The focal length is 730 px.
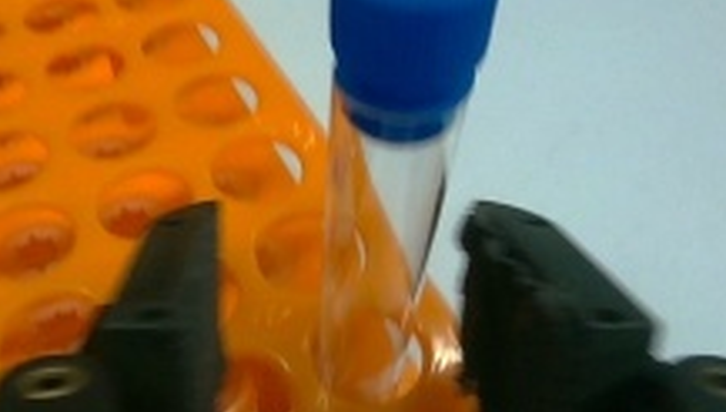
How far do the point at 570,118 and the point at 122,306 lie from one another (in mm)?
189

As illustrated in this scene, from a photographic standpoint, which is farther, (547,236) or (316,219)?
(316,219)

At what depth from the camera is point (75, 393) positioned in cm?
6.5

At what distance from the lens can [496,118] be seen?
0.234m

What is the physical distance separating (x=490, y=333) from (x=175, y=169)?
76mm

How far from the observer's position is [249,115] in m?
0.154

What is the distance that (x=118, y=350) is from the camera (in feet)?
0.230

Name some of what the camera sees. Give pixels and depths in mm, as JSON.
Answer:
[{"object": "blue-capped tube", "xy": [396, 172], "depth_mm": 82}]

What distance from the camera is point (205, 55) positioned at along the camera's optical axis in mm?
168

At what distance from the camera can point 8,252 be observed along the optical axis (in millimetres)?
126

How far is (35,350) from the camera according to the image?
0.115 meters

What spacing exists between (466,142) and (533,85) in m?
0.038

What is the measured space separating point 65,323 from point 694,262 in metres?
0.160

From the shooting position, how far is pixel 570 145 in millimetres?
228

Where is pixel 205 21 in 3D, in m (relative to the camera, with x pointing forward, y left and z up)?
(0.174, 0.038, 0.044)

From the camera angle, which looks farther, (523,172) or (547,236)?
(523,172)

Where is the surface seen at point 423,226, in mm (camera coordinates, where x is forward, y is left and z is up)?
(92, -7, -3)

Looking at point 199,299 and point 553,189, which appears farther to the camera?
point 553,189
